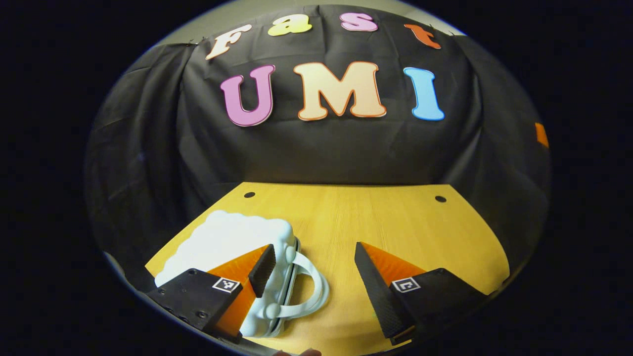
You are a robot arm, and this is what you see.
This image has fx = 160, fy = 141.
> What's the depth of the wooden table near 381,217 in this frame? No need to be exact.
44cm
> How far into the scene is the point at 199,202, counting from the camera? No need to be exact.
81cm
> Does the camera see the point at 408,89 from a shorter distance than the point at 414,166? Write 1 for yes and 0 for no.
1
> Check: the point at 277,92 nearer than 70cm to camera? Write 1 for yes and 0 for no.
1
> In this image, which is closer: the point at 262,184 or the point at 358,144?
The point at 358,144
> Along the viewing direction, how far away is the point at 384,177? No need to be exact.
67cm
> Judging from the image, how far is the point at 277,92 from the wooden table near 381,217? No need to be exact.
65cm
